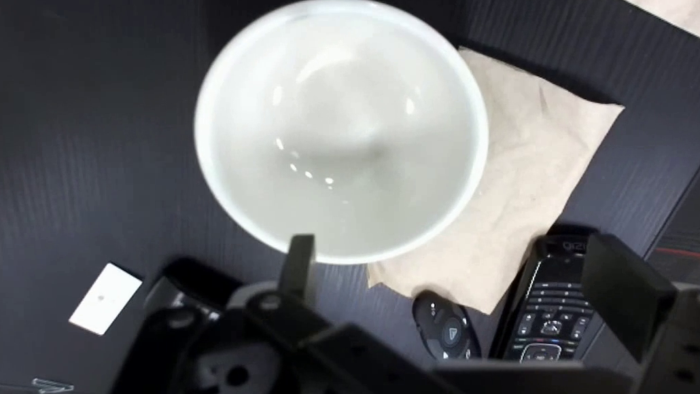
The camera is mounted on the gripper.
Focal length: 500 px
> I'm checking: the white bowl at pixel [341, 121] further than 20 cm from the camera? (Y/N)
Y
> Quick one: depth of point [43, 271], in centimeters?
34.5 cm
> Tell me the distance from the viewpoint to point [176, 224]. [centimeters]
32.2 cm
